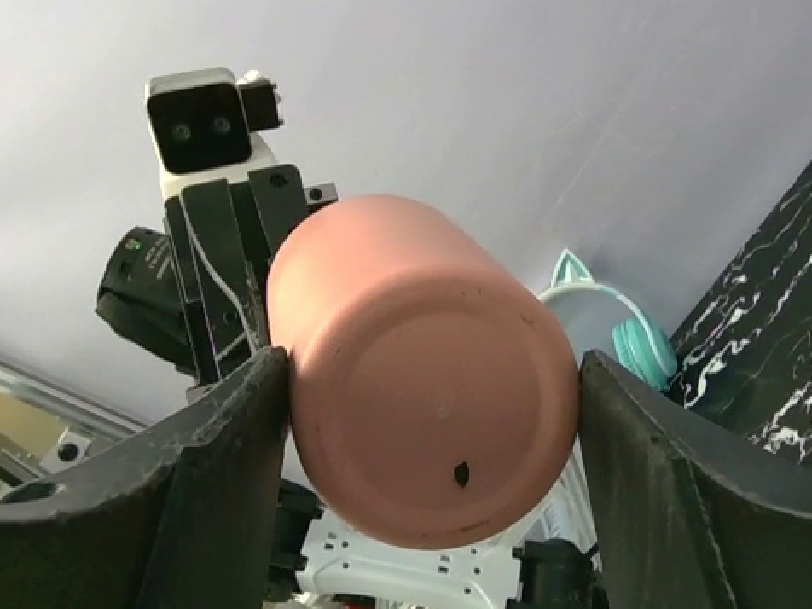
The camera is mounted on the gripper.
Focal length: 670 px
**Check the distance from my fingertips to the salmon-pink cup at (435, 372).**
1.9 centimeters

